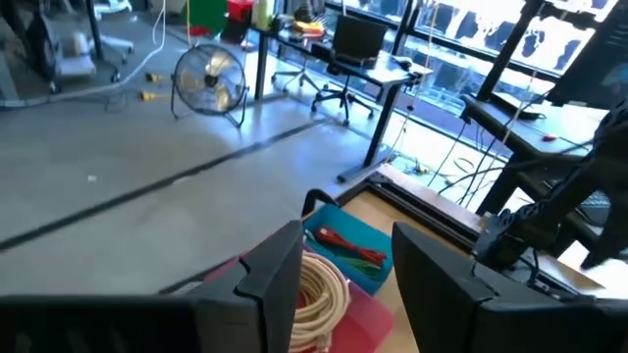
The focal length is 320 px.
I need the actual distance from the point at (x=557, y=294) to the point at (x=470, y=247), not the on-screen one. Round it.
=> around 18 centimetres
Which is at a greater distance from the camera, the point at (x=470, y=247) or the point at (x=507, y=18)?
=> the point at (x=507, y=18)
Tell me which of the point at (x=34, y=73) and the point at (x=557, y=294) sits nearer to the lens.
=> the point at (x=557, y=294)
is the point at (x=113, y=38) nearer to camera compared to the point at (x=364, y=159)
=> no
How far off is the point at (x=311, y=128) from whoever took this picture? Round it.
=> around 300 centimetres
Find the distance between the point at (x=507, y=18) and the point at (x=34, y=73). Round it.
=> around 416 centimetres
